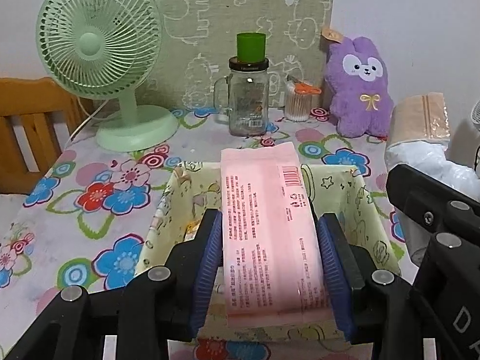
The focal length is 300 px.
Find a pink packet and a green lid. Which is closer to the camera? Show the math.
Pink packet: at (274, 278), depth ≈ 10.2 cm
Green lid: at (250, 43), depth ≈ 49.2 cm
Compare the depths: 10.2 < 49.2
Closer to the camera: pink packet
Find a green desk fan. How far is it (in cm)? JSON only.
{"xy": [98, 28], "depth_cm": 35.3}
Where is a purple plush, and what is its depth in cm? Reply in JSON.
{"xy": [355, 72], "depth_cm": 56.8}
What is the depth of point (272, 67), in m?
0.652
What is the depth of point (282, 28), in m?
0.611
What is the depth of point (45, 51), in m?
0.365
